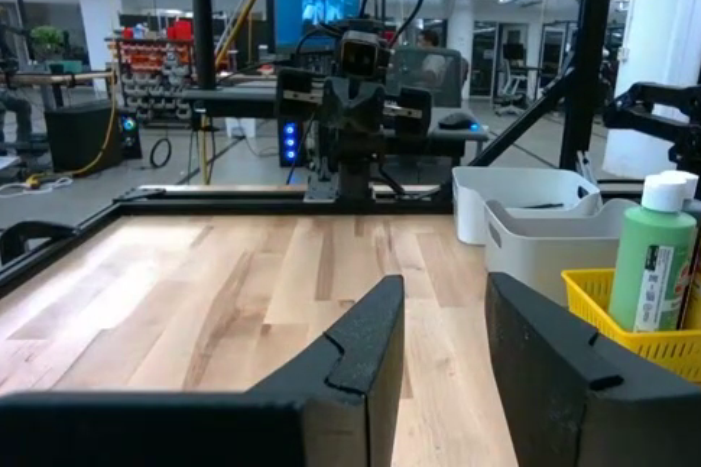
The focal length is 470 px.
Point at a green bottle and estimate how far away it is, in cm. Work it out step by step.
Position in the image: (656, 230)
Opposite edges: (640, 331), (668, 176)
Apparent size = √((668 − 640)² + (331 − 176)²) = 158 px
Actual size ≈ 11.9 cm
Depth = focal length × actual size ÷ apparent size = 470 × 11.9 ÷ 158 = 35.4 cm
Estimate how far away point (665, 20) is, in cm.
356.9
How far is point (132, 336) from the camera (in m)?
0.426
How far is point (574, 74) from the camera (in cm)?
74.5
